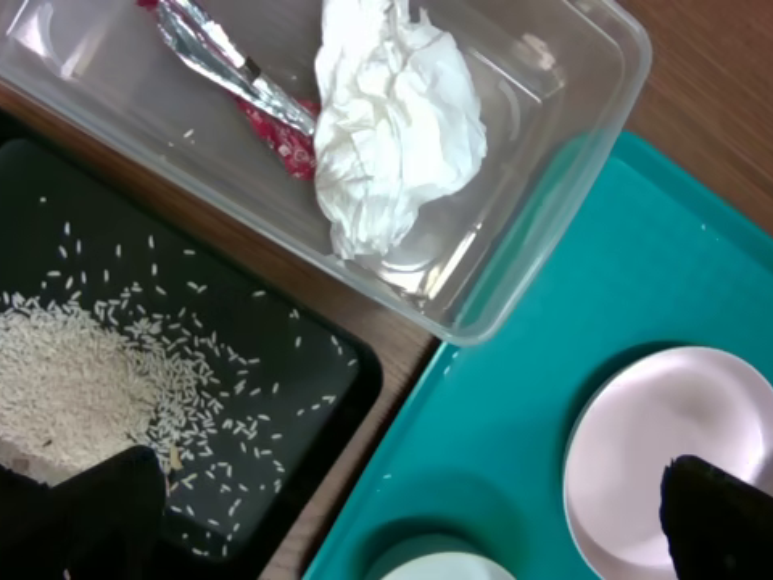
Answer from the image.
The fingertips will meet the white tissue at pixel (401,129) after a gripper-frame move of 1 cm left, 2 cm up and 23 cm forward.
To be level with the teal tray at pixel (665,276), the gripper must still advance 28 cm.
The left-right offset of the teal tray at pixel (665,276) with respect to the end effector is 18 cm right.
